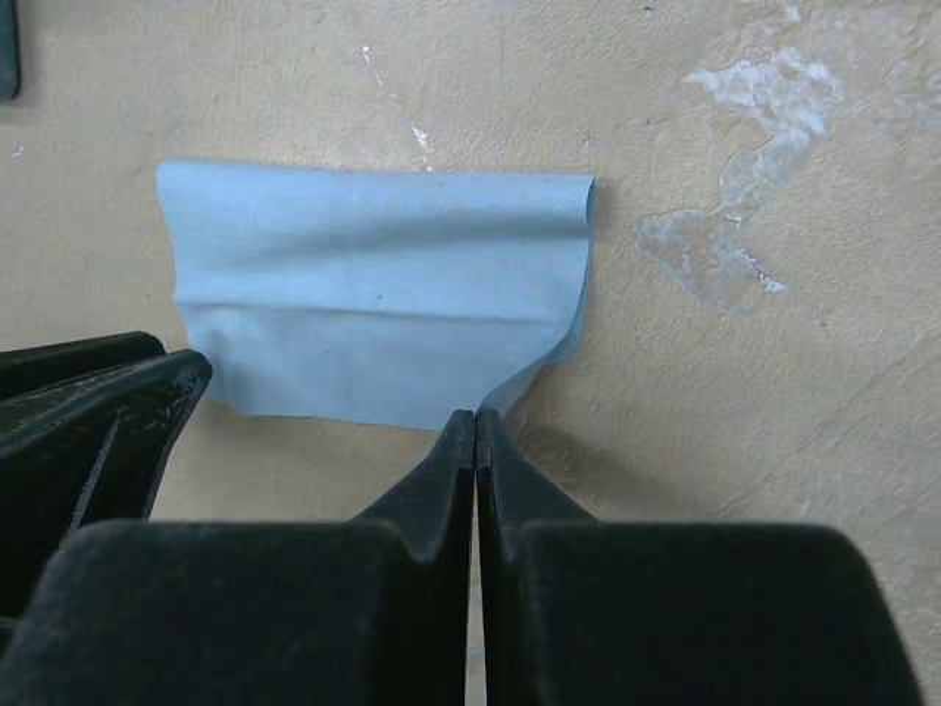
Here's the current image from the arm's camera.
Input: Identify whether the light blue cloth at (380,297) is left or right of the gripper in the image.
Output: It's left for the light blue cloth at (380,297).
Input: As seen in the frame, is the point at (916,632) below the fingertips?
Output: Yes.
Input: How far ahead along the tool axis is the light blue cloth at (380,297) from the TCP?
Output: Around 0.041 meters forward.
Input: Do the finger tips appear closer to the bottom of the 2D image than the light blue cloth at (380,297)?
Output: Yes.
